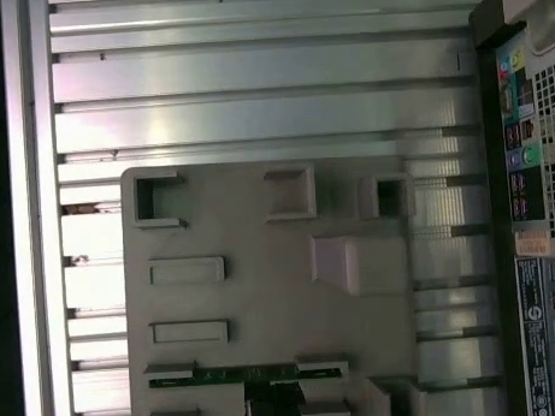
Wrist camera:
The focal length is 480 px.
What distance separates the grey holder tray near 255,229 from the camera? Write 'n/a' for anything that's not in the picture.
Close to 359 millimeters.
